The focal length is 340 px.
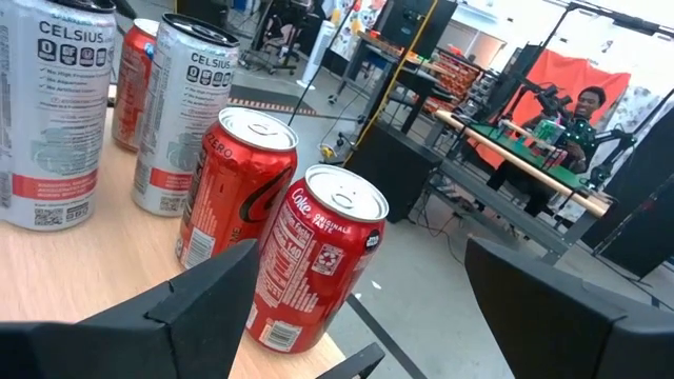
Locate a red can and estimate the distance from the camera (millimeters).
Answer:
(317, 264), 188 millimeters

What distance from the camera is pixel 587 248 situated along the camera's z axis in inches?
146.74

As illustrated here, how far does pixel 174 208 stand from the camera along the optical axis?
29.2 cm

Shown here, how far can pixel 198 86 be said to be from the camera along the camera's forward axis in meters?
0.237

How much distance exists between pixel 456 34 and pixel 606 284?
3909 millimetres

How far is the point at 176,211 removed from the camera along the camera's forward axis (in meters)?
0.295

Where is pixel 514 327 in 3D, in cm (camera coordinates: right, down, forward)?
(4.4, 3.4, 8.3)

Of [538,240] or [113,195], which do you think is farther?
[538,240]

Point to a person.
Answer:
(591, 101)

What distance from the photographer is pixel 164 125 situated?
247mm

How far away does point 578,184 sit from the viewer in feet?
7.102

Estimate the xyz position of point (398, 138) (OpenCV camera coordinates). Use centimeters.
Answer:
(46.4, -37.6, 244.0)

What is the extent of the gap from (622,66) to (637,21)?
1.468ft

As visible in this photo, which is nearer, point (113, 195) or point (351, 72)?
point (113, 195)

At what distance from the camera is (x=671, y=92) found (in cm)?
338.8

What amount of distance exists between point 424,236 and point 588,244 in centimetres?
244.2

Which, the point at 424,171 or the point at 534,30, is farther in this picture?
the point at 534,30

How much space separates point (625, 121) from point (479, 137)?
95.84 inches

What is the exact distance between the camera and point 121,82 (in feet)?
1.084
